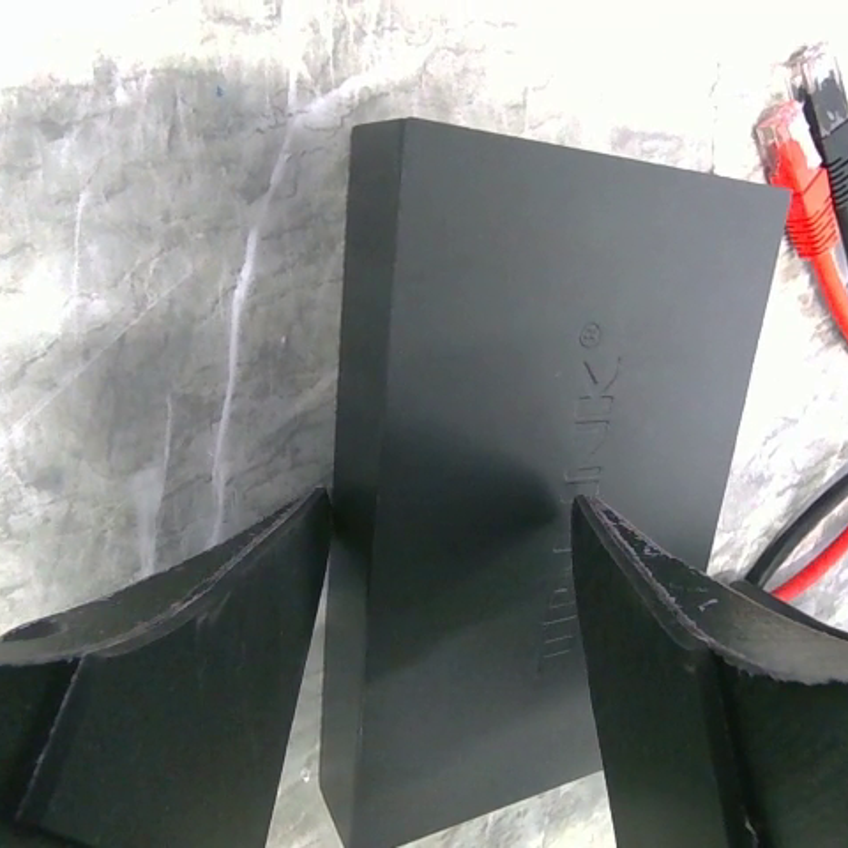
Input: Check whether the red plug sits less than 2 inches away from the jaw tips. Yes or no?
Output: No
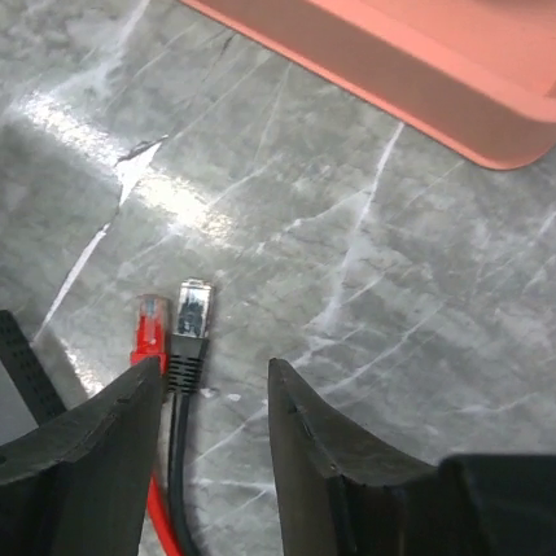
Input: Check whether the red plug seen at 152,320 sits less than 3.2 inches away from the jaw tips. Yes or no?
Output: Yes
